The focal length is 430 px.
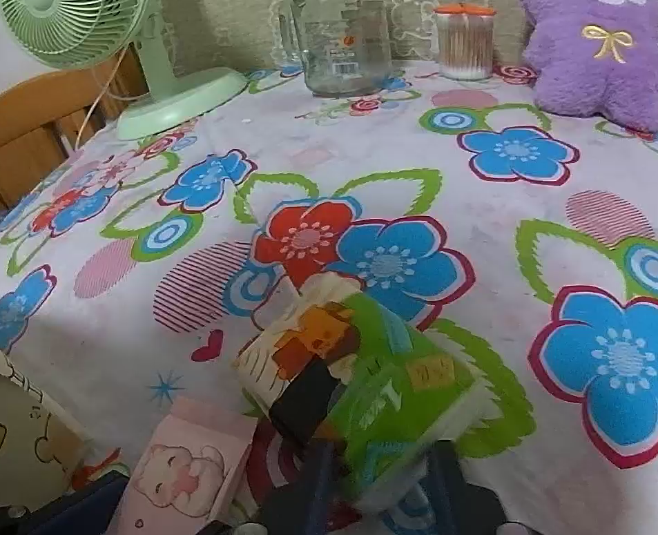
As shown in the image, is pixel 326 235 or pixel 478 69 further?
pixel 478 69

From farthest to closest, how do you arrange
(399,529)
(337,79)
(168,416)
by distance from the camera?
(337,79) > (168,416) > (399,529)

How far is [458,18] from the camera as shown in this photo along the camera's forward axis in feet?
1.12

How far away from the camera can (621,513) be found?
9.4 centimetres

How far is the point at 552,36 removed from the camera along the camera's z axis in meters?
0.29

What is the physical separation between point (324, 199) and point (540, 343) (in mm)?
149

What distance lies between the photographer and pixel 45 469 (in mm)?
128

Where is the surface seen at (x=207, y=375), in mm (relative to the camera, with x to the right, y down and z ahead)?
(-52, 44, 170)

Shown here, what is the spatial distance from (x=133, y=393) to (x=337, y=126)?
24.9cm

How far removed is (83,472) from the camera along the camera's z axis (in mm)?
145

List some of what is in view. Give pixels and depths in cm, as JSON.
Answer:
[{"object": "green-and-cream tissue pack", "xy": [362, 384], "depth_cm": 12.0}]

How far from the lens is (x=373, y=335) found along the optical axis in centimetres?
12.9

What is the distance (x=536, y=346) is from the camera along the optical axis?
149 mm

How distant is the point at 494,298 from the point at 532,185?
10.1cm

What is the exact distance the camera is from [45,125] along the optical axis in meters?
0.70

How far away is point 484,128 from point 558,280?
16.7 cm

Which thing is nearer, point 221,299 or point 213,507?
point 213,507

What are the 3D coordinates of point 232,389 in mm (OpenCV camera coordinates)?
(-39, 47, 162)
